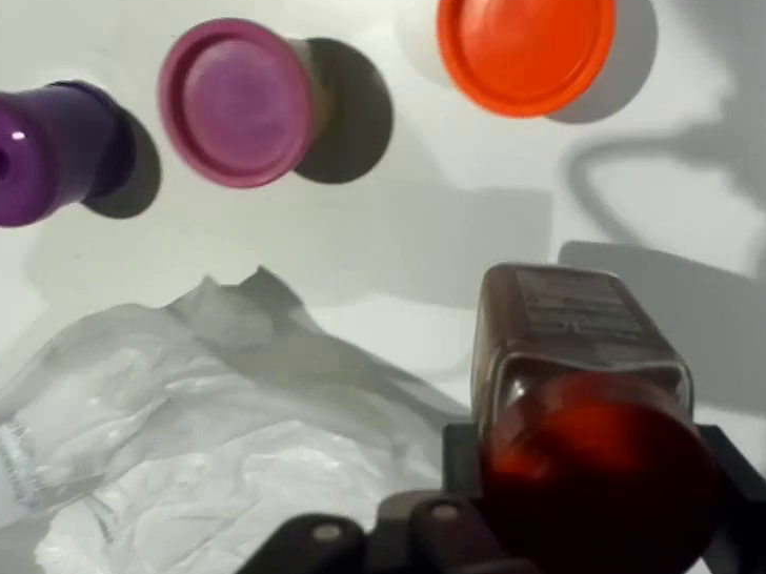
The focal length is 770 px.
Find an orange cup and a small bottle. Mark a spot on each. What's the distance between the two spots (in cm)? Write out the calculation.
Orange cup: at (526, 33), depth ≈ 22.1 cm
Small bottle: at (601, 487), depth ≈ 13.7 cm
Offset across the image ≈ 11.8 cm
Depth offset = 22.1 − 13.7 = 8.4 cm
Distance = √(offset across the image² + depth offset²) = √(11.8² + 8.4²) = 14.5 cm
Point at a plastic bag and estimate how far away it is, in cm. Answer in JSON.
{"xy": [199, 422], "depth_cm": 33.3}
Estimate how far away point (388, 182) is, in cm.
29.8
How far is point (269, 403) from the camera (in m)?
0.327
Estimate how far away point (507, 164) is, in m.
0.287
